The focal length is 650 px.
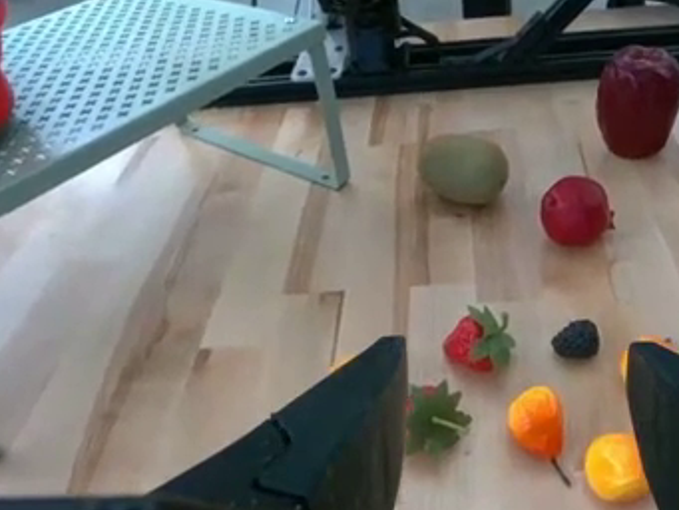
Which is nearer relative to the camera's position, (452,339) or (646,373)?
(646,373)

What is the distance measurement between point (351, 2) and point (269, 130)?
138 millimetres

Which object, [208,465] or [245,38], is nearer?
[208,465]

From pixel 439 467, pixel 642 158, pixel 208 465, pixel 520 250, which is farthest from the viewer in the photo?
pixel 642 158

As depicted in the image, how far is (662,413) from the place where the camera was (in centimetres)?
8.4

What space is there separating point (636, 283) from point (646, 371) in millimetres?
332

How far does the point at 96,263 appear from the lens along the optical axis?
51.5 centimetres

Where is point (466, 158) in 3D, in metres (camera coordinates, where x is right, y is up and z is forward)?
(0.094, 0.070, 0.461)

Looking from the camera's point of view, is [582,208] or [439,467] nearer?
[439,467]

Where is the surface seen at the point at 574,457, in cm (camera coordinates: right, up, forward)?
(11.8, -10.2, 31.0)

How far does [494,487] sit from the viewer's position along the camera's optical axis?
0.31m

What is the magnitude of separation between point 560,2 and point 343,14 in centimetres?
20.1

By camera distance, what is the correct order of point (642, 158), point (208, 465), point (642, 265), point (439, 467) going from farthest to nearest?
point (642, 158), point (642, 265), point (439, 467), point (208, 465)

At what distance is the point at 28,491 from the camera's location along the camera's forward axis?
36.8cm

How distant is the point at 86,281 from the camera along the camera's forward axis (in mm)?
500

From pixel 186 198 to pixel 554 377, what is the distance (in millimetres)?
343

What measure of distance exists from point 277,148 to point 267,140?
1.9 centimetres

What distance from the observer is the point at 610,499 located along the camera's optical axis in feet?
0.91

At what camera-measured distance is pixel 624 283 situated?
0.39 metres

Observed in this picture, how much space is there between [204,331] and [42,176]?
13.6 cm

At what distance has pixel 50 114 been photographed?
392 mm

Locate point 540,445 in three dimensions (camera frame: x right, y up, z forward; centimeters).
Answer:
(9.9, -9.4, 30.6)

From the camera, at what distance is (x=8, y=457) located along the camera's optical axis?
0.39 m
